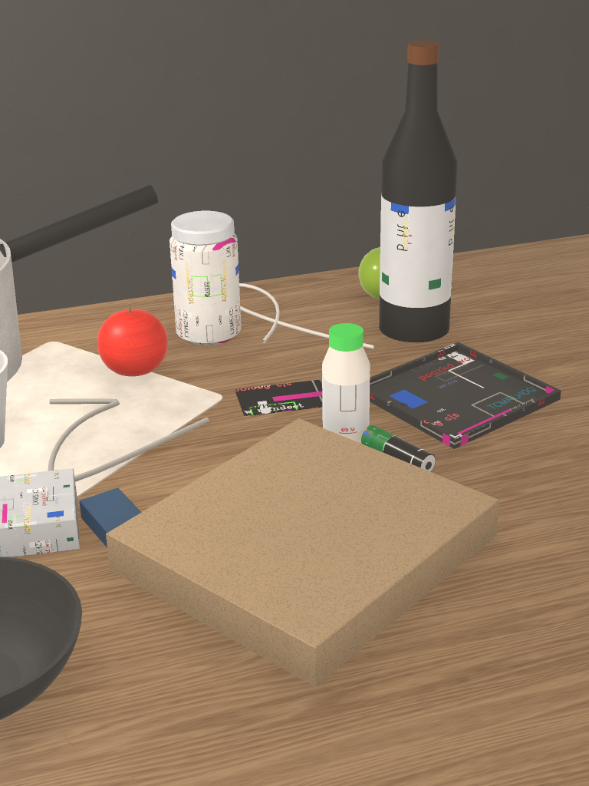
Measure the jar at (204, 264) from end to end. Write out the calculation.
Physical span ≈ 13.9 cm
Edge pixels: (202, 211), (208, 345)
Apparent span = sqrt((208 - 202)^2 + (345 - 211)^2) = 134 px
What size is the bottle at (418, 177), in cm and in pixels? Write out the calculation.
Physical span ≈ 30.5 cm
Edge pixels: (414, 342), (423, 40)
Apparent span = sqrt((423 - 414)^2 + (342 - 40)^2) = 302 px
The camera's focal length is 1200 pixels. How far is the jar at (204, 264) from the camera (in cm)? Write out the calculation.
Distance from the camera = focal length * physical span / apparent span = 1200 * 13.9 / 134 = 124.5 cm
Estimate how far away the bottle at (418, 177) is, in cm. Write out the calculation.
Distance from the camera = focal length * physical span / apparent span = 1200 * 30.5 / 302 = 121.2 cm
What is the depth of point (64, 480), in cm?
98.0
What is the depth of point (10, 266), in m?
1.182
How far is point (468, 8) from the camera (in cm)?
165.6
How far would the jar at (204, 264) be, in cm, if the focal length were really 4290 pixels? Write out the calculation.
Distance from the camera = focal length * physical span / apparent span = 4290 * 13.9 / 134 = 445.0 cm
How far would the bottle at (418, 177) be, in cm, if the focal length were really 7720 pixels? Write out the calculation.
Distance from the camera = focal length * physical span / apparent span = 7720 * 30.5 / 302 = 779.7 cm
